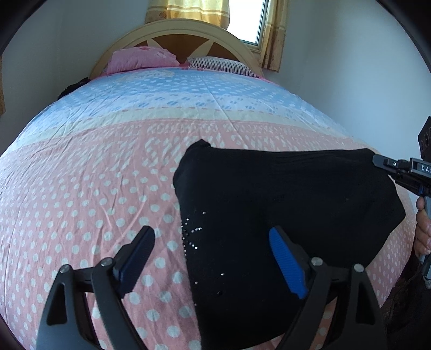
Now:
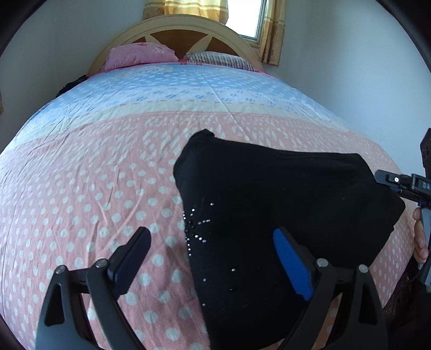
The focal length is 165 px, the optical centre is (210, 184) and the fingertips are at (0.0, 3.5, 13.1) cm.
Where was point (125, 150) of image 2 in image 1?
[127, 157]
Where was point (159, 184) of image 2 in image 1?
[161, 191]
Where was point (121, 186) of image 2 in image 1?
[125, 193]
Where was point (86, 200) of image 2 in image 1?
[90, 205]
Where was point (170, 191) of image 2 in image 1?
[171, 198]
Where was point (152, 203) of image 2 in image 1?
[155, 209]
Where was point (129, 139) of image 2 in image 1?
[132, 146]
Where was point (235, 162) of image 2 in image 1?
[233, 173]
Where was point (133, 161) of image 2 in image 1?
[135, 168]
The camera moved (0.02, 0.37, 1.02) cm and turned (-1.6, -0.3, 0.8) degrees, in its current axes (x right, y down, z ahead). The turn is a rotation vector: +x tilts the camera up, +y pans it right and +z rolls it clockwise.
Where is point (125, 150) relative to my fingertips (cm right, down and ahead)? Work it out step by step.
Match in image 1: (127, 157)
Lens distortion: too large to triangulate
Depth ≈ 20.8 cm
Right of the camera ≈ -12.1 cm
Down from the camera ≈ -4.8 cm
From the fingertips = (right, down, depth) - fingertips = (-12.1, -4.8, 20.8) - (0.0, 3.5, 13.1) = (-12.1, -8.3, 7.7) cm
Between the fingers? no
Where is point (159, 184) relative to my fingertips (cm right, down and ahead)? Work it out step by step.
Match in image 1: (161, 191)
Lens distortion: small
With the camera's turn undone = (161, 191) rotated by (1.6, 0.3, -0.8) degrees = (162, 187)
Parallax in x = 162 - 159 = 3 px, too small to triangulate
Depth ≈ 17.4 cm
Right of the camera = (x - centre x) · depth / focal length = (159 - 210) · 17.4 / 165 = -5.4 cm
Down from the camera = (y - centre y) · depth / focal length = (184 - 184) · 17.4 / 165 = 0.0 cm
From the fingertips = (right, down, depth) - fingertips = (-5.4, 0.0, 17.4) - (0.0, 3.5, 13.1) = (-5.4, -3.5, 4.3) cm
Between the fingers? no
